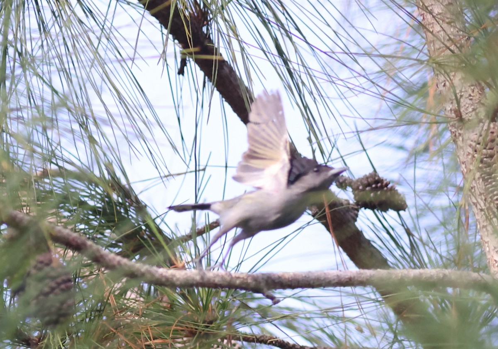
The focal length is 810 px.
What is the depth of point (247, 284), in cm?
54.1
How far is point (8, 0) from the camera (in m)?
0.585
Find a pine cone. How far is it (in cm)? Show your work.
Pixel: (48, 291)
Edges: (45, 252), (50, 325)
Size in the image = √((50 - 45)² + (325 - 252)²) = 73 px
Physical size ≈ 5.2 cm
Distance from the camera = focal length · physical size / size in the image = 810 · 5.2 / 73 = 57.7 cm
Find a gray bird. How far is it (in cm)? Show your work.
Pixel: (268, 178)
Edges: (222, 264), (279, 94)
Size in the image = √((279 - 222)² + (264 - 94)²) = 179 px
Physical size ≈ 14.0 cm
Distance from the camera = focal length · physical size / size in the image = 810 · 14.0 / 179 = 63.4 cm
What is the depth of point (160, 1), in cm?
72.8
